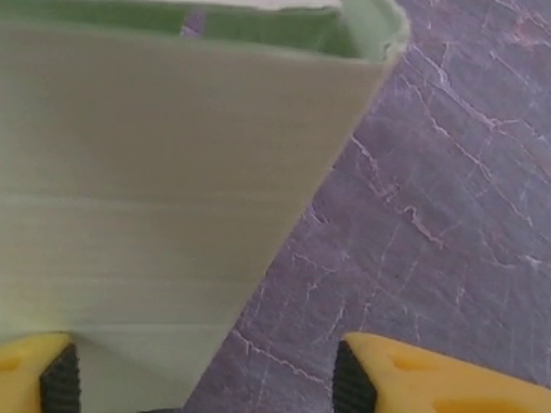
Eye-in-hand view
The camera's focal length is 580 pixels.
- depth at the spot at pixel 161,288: 3.4 in
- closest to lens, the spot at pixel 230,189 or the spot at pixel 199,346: the spot at pixel 230,189
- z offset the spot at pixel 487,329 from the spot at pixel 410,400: 4.5 in
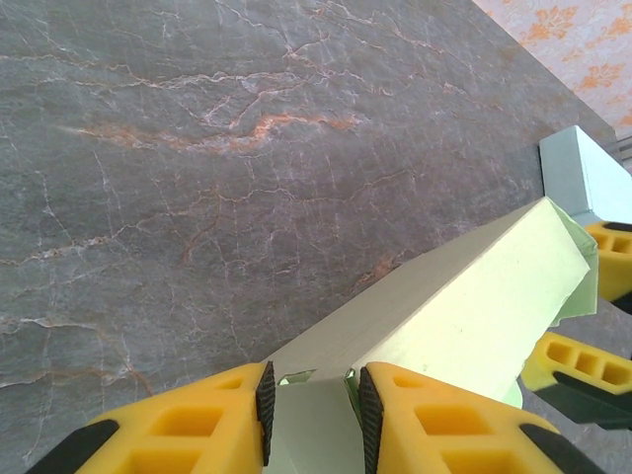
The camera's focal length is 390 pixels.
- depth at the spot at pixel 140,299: 6.4 in
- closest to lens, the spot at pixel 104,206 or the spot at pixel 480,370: the spot at pixel 480,370
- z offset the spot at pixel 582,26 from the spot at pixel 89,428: 16.2 in
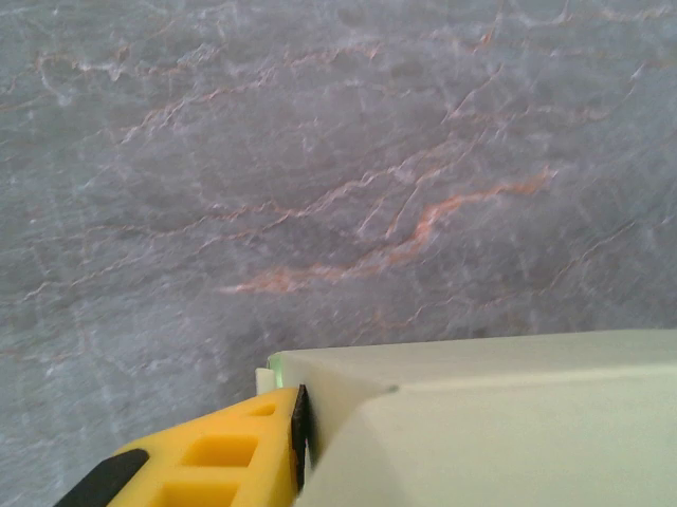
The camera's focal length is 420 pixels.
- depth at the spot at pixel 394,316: 7.4 in
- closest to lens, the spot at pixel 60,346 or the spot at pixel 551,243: the spot at pixel 60,346
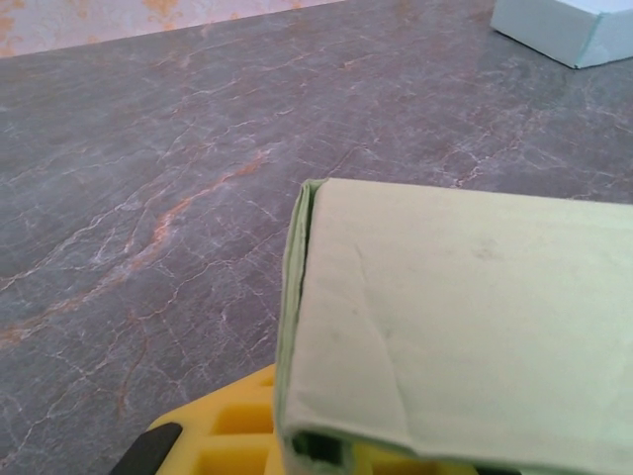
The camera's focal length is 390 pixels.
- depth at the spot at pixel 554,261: 2.4 in
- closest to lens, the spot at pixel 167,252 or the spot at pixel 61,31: the spot at pixel 167,252
